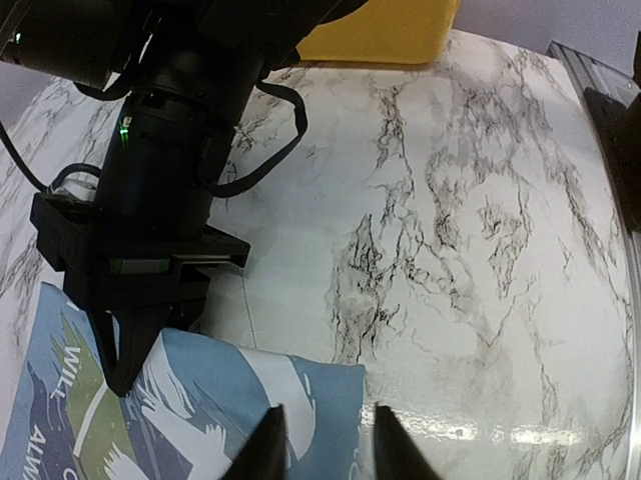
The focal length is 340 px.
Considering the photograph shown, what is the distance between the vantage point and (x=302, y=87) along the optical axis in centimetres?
27.9

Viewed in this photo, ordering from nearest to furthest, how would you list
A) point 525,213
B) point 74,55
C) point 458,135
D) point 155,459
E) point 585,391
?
point 74,55 → point 155,459 → point 585,391 → point 525,213 → point 458,135

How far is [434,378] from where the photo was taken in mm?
170

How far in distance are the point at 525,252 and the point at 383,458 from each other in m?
0.184

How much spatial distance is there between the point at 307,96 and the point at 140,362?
0.241 metres

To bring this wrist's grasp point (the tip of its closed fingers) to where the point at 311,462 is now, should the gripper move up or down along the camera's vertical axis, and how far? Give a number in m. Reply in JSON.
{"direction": "down", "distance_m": 0.048}

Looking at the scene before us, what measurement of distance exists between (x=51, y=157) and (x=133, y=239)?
0.276 meters

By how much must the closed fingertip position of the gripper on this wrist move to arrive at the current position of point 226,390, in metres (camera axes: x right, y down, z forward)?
(-0.047, 0.014, 0.050)

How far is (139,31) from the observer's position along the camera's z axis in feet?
0.335

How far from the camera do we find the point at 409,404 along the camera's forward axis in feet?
0.539

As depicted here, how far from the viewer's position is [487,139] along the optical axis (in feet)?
0.814

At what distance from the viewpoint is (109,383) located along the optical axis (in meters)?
0.143

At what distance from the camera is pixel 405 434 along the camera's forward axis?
7.4 cm

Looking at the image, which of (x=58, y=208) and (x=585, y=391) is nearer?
(x=58, y=208)

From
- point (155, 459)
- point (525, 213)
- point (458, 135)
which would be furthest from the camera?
point (458, 135)

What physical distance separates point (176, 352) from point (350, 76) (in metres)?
0.267

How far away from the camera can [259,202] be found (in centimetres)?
22.4

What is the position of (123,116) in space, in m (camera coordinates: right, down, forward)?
(-0.084, -0.054, 0.115)

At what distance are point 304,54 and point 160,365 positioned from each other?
0.283 metres

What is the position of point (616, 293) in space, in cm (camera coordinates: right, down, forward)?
(21.5, 3.5, 18.5)

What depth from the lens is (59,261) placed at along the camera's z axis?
0.102 meters

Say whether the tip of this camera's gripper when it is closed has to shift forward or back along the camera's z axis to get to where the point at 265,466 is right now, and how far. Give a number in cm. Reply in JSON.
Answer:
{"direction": "back", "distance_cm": 3.0}

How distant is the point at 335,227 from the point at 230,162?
0.096m

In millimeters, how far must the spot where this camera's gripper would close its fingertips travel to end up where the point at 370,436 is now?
83

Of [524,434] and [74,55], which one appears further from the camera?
[524,434]

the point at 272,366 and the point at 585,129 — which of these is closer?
the point at 272,366

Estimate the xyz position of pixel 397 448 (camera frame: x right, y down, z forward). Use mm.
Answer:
(16, 46, 67)
